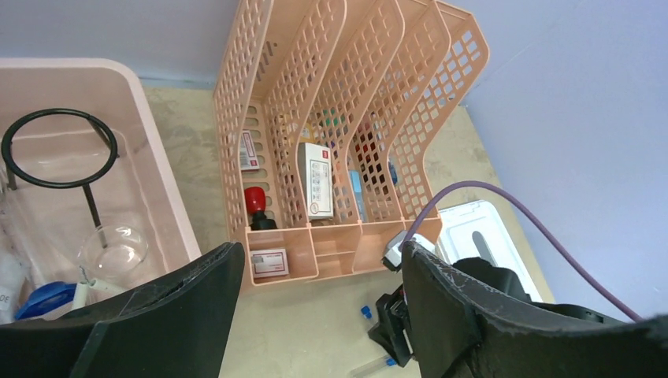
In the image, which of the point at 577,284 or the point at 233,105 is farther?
the point at 577,284

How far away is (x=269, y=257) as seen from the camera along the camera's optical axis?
0.469 m

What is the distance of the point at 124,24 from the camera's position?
0.423 meters

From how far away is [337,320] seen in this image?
1.636 feet

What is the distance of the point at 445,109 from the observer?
1.779 feet

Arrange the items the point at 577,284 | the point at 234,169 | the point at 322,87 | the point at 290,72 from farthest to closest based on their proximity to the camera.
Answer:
the point at 577,284 → the point at 322,87 → the point at 290,72 → the point at 234,169

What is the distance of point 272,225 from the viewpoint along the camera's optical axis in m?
0.469

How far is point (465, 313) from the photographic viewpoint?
76 mm

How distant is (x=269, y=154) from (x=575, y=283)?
0.712m

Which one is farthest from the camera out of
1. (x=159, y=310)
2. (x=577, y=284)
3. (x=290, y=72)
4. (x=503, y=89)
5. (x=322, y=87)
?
(x=503, y=89)

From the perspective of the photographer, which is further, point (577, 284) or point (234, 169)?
point (577, 284)

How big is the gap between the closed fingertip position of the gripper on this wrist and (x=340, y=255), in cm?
37.1

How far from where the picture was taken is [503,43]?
73.4 centimetres

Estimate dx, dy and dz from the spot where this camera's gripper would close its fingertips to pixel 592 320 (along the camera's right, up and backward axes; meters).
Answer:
(0.234, -0.090, -0.150)

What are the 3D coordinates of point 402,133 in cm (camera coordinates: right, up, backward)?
(11.8, 11.0, -63.2)

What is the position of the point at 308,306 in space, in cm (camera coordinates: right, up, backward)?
(-4.4, -16.4, -48.6)

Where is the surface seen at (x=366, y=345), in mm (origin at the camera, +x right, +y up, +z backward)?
(41, -229, -505)

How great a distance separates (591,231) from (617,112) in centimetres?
24.4

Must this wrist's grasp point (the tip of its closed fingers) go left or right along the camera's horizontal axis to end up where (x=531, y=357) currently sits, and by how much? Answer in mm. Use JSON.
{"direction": "right", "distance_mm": 37}

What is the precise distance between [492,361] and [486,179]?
2.731 feet

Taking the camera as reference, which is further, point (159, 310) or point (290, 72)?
point (290, 72)

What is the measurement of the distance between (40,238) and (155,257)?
0.116 m

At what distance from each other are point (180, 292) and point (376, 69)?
412 mm

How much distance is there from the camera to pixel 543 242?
0.787 meters

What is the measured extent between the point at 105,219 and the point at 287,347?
0.280 m

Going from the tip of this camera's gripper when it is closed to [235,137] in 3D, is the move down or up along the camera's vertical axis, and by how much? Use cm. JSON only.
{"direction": "up", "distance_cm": 9.5}

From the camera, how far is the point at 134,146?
0.377 meters
